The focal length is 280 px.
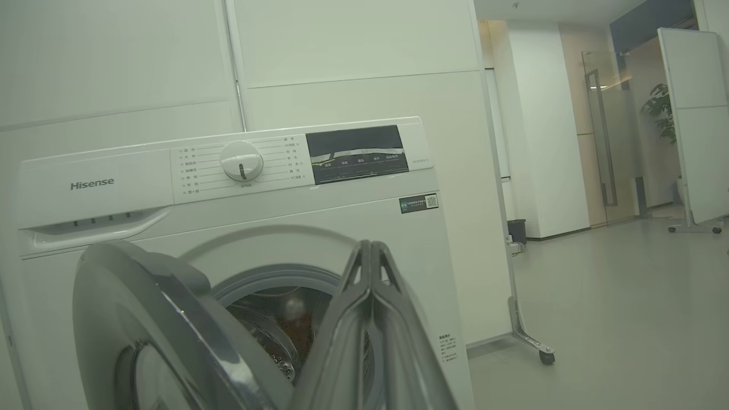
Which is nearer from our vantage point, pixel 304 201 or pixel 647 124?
pixel 304 201

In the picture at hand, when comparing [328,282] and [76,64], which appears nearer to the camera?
[328,282]

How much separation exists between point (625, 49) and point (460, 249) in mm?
3590

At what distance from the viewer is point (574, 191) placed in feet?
9.01

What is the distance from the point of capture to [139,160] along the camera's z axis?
31.5 centimetres

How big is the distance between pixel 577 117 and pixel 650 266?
171.9 centimetres

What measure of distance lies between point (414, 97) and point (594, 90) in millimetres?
3033

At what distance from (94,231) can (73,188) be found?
0.05 metres

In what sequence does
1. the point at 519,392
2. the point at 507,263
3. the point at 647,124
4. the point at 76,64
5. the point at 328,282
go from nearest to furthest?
the point at 328,282, the point at 76,64, the point at 519,392, the point at 507,263, the point at 647,124

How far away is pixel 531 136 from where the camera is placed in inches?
105.90

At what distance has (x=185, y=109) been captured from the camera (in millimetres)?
679

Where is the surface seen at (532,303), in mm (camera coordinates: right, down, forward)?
(834, 534, 1383)

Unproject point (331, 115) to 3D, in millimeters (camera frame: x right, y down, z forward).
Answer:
(-100, -246, 840)

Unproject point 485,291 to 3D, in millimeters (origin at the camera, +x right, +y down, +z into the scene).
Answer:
(450, 353, 1044)

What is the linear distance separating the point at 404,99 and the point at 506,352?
3.194 ft

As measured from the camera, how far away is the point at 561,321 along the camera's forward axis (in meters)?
1.18

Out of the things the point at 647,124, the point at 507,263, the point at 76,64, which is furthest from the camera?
the point at 647,124

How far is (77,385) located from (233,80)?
668 millimetres

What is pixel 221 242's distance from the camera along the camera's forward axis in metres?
0.32

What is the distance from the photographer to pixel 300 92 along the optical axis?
0.81 metres

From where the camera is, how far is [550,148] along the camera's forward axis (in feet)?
8.91

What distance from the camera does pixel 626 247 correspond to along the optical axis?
2.04m

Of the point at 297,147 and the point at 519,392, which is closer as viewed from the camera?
the point at 297,147
